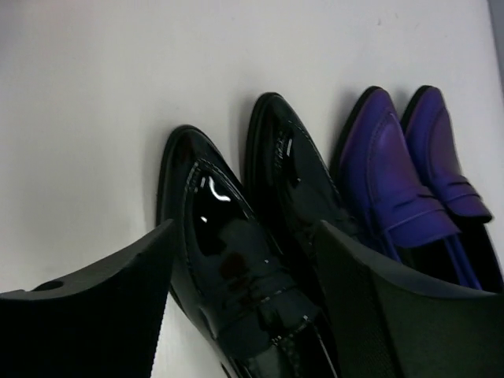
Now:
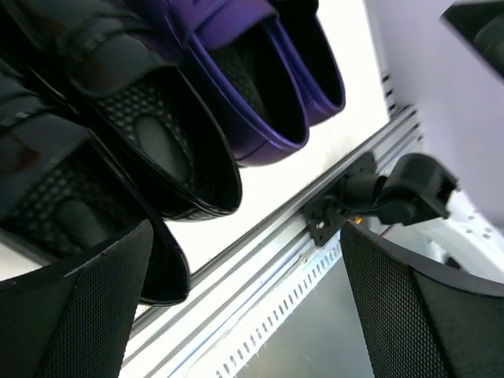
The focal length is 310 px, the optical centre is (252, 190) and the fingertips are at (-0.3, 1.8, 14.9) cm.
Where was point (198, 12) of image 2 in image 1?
[394, 218]
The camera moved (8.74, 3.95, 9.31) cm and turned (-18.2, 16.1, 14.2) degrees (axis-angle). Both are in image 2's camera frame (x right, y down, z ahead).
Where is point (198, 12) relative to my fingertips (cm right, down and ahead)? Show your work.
Same point in image 1: (394, 218)
Lens distortion: small
Corrected for the turn = (394, 218) rotated by (18.2, -16.1, -14.2) degrees = (292, 96)
Disparity in x = 292 - 198 = 94 px
Pixels from centre = 292 - 252 = 40 px
Depth = (focal length * move right - pixels from centre * move ahead) / disparity = (310 * 8.74 - 40 * 9.31) / 94 = (2709.4 - 372.4) / 94 = 2337 / 94 = 24.9 cm
Right of the camera = (x - centre x) * depth / focal length = (198 - 252) * 24.9 / 310 = -4.3 cm
Down from the camera = (y - centre y) * depth / focal length = (12 - 190) * 24.9 / 310 = -14.3 cm
From the fingertips = (right, down, depth) - fingertips = (-4.3, -14.3, 24.9) - (-0.3, 1.8, 14.9) = (-4.0, -16.1, 10.0) cm
Is that point where the fingertips would close? no
